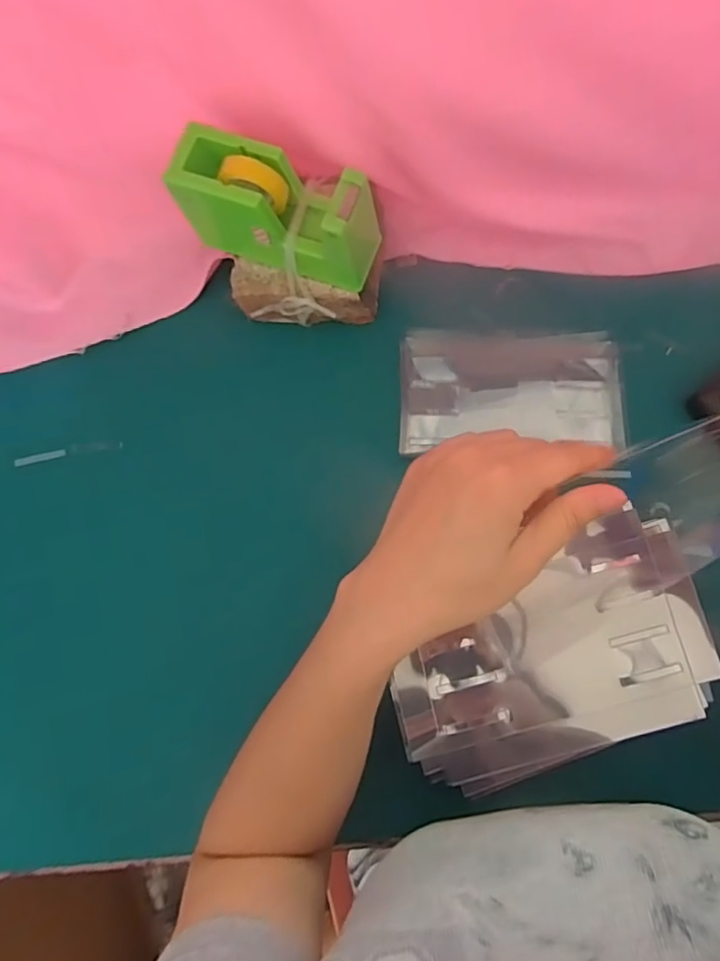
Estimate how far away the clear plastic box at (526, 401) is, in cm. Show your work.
Edge pixels: (401, 394), (621, 394)
Real size ≈ 17.8 cm
Apparent size = 621 - 401 = 220 px
Focal length ≈ 560 px
Depth = focal length · real size / apparent size = 560 · 17.8 / 220 = 45.3 cm
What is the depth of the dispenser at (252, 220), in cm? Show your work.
Edge pixels: (165, 172), (382, 241)
Real size ≈ 15.9 cm
Apparent size = √((382 - 165)² + (241 - 172)²) = 228 px
Depth = focal length · real size / apparent size = 560 · 15.9 / 228 = 39.1 cm
